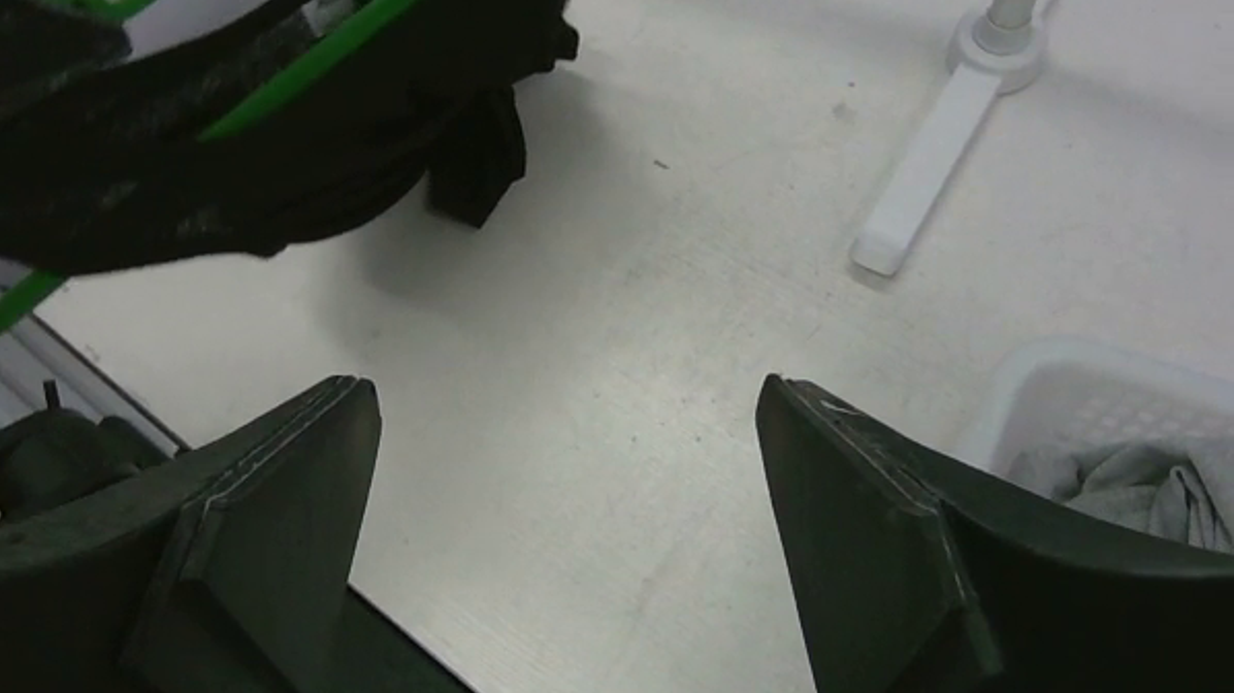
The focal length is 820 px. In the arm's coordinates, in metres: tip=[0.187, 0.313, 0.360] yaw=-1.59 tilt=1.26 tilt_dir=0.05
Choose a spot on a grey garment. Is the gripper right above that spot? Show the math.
Grey garment: pixel (1166, 491)
Where the gripper would land: (689, 540)
Gap right in the picture ≈ 0.224 m
Gap up in the picture ≈ 0.011 m
Picture right, in the arm's axes = (cos(yaw), sin(yaw)) = (cos(-1.59), sin(-1.59)) = (-0.019, -1.000)
Picture up, in the arm's axes = (-sin(yaw), cos(yaw)) = (1.000, -0.019)
Move = gap right × picture right + gap up × picture up = 0.224 × (-0.019, -1.000) + 0.011 × (1.000, -0.019) = (0.007, -0.224) m
New position = tip + move = (0.187, 0.313) + (0.007, -0.224) = (0.194, 0.089) m
Distance to move = √(0.007² + (-0.224)²) = 0.224 m
Lined up (within 0.02 m)? 0.224 ≥ 0.02, so no
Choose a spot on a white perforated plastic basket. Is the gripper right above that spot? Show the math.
White perforated plastic basket: pixel (1065, 392)
Where the gripper would land: (689, 540)
Gap right in the picture ≈ 0.188 m
Gap up in the picture ≈ 0.058 m
Picture right, in the arm's axes = (cos(yaw), sin(yaw)) = (cos(-1.59), sin(-1.59)) = (-0.019, -1.000)
Picture up, in the arm's axes = (-sin(yaw), cos(yaw)) = (1.000, -0.019)
Move = gap right × picture right + gap up × picture up = 0.188 × (-0.019, -1.000) + 0.058 × (1.000, -0.019) = (0.054, -0.189) m
New position = tip + move = (0.187, 0.313) + (0.054, -0.189) = (0.241, 0.124) m
Distance to move = √(0.054² + (-0.189)²) = 0.197 m
Lined up (within 0.02 m)? 0.197 ≥ 0.02, so no
